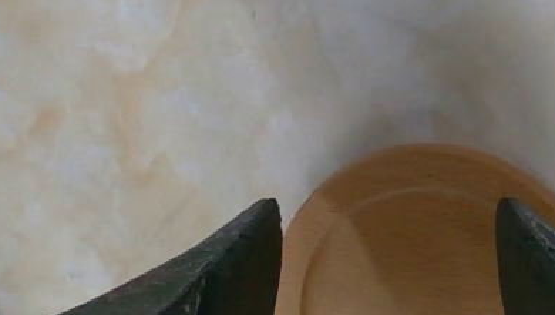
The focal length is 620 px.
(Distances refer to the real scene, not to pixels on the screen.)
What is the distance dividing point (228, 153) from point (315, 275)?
0.04 meters

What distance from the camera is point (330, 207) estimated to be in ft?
0.55

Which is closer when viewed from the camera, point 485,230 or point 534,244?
point 534,244

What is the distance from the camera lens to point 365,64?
0.543 feet

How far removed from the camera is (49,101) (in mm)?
217

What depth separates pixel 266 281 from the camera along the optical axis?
13.4cm

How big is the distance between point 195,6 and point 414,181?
0.277ft

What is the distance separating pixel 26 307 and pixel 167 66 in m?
0.10

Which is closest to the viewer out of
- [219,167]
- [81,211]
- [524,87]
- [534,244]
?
[534,244]

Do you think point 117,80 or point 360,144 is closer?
point 360,144

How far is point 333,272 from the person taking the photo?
16.7cm

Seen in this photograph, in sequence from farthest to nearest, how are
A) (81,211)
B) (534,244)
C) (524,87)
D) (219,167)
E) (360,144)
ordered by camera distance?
(81,211) > (219,167) > (360,144) > (524,87) > (534,244)

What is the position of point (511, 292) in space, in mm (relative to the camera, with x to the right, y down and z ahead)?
(50, 29, 126)

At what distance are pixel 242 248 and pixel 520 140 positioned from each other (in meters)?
0.08

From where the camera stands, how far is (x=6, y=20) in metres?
0.22

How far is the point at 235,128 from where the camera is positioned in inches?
7.31

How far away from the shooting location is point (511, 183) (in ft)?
0.48

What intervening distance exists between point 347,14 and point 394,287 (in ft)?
0.24

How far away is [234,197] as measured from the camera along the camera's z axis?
18.7 centimetres

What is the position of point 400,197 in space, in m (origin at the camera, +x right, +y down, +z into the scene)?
(0.032, 0.010, 0.158)

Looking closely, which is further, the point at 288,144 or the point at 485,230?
the point at 288,144

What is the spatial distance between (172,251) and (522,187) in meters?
0.11

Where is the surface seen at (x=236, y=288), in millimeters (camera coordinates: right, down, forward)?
(-6, 22, 110)
